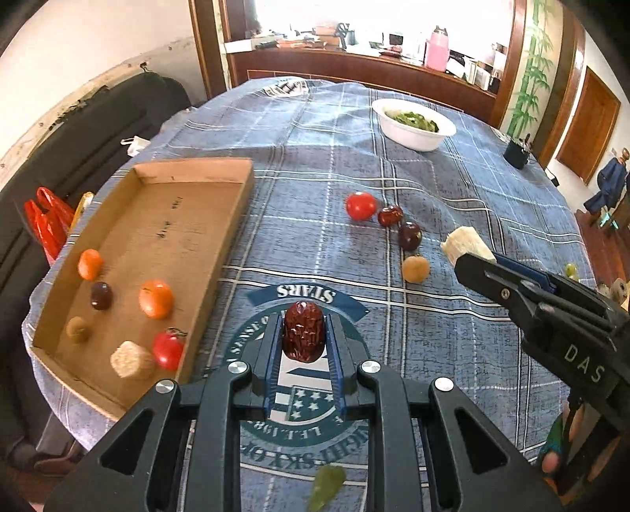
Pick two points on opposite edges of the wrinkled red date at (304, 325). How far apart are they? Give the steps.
Physical size ≈ 3.0 cm
Edge pixels: (303, 362), (306, 302)
Size in pixels = √((306 − 303)² + (362 − 302)²) = 60 px
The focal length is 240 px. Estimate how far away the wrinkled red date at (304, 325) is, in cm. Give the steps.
Distance from the camera = focal length × physical size ÷ size in pixels = 240 × 3.0 ÷ 60 = 12.0 cm
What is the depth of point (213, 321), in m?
0.198
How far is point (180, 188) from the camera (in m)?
0.299
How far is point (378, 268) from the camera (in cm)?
22.5
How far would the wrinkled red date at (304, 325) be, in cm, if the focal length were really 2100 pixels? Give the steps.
Distance from the camera = focal length × physical size ÷ size in pixels = 2100 × 3.0 ÷ 60 = 105.0 cm
